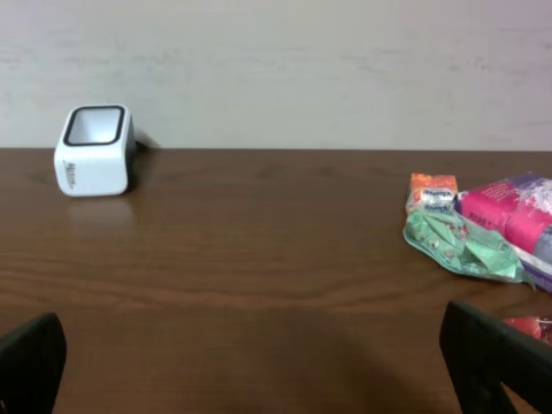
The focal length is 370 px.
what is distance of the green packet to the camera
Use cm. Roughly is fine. 33 centimeters
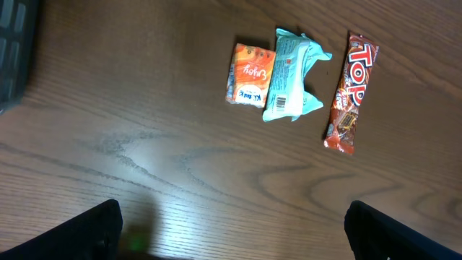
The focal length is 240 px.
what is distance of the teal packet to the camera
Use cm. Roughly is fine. 31 centimeters
